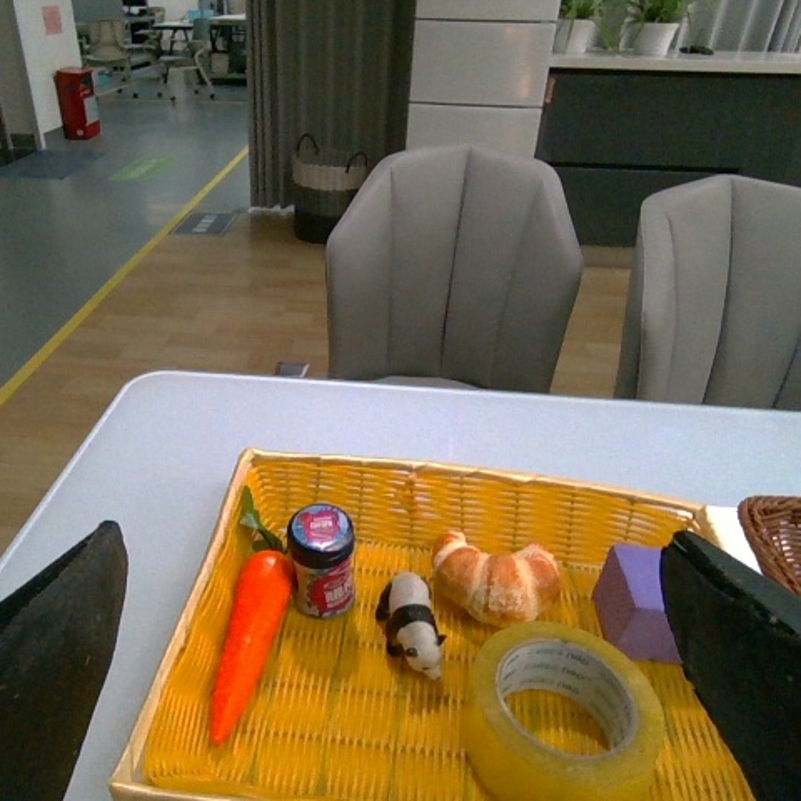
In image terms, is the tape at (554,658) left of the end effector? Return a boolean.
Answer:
false
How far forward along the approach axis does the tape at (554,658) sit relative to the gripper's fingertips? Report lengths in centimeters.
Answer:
21.5
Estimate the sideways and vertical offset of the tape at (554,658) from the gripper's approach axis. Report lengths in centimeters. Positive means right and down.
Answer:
[14.1, 28.7]
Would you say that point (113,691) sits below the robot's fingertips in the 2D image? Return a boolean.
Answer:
true
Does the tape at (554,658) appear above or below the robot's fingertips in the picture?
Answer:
below
